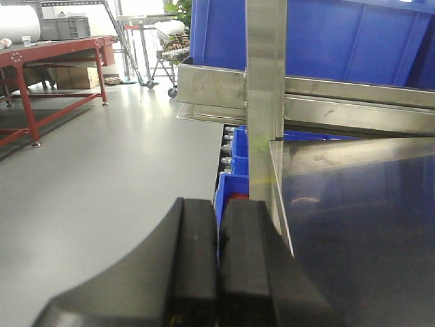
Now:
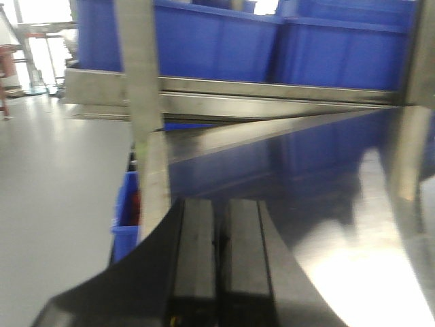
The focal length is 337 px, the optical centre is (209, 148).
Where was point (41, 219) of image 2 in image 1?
[130, 205]
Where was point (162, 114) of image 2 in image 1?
[283, 121]
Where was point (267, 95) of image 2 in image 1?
[415, 103]
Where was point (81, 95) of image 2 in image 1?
[194, 94]
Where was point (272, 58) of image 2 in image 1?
[419, 57]
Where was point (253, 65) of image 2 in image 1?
[395, 64]
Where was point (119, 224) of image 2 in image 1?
hidden
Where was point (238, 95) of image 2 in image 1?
[376, 101]
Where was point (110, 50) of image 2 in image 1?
[228, 45]
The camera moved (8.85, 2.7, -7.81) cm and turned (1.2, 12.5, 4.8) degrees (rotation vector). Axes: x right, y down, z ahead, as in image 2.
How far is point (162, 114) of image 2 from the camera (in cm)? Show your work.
Same point in image 1: (283, 121)
Lens distortion: small
With the camera's turn undone = (283, 121) rotated by (-1.2, -12.5, -4.8) degrees = (206, 126)
Shift in x = 206 - 162 = 44 px
Pixels from centre = 206 - 209 = -3 px
Depth = (focal length * move right - pixels from centre * move ahead) / shift = (337 * 8.85 - (-3) * (-7.81)) / 44 = (2982.45 - 23.43) / 44 = 2959.02 / 44 = 67.3 cm
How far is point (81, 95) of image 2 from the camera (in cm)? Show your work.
Same point in image 1: (194, 94)
Lens distortion: small
With the camera's turn undone = (194, 94) rotated by (-1.2, -12.5, -4.8) degrees = (114, 104)
Shift in x = 114 - 81 = 33 px
Pixels from centre = 114 - 209 = -95 px
Depth = (focal length * move right - pixels from centre * move ahead) / shift = (337 * 8.85 - (-95) * (-7.81)) / 33 = (2982.45 - 741.95) / 33 = 2240.5 / 33 = 67.9 cm
